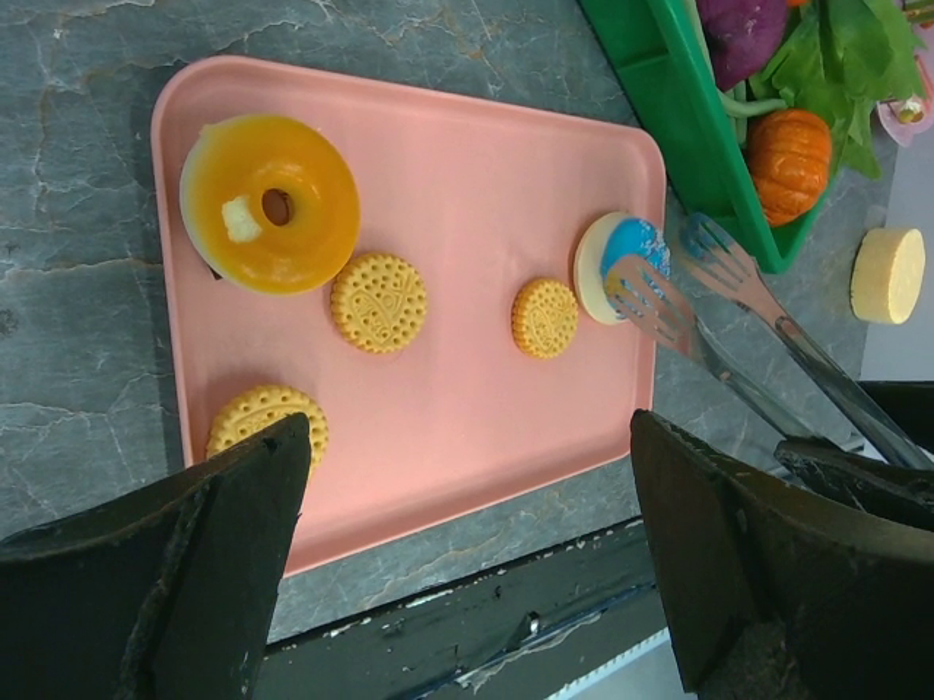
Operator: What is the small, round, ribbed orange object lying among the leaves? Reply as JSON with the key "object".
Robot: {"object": "pumpkin"}
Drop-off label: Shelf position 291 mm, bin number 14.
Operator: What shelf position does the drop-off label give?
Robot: The label gives a shelf position of 291 mm.
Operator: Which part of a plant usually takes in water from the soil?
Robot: The roots
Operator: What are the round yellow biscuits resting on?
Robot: A pink tray
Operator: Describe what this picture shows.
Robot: Seen from above between dark gripper fingers, a pink tray of toy-like baked treats sits on a grey marbled surface, with metal tongs and a green container of vegetables to the right.
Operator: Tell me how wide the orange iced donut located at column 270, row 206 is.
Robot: Roughly 0.065 metres.
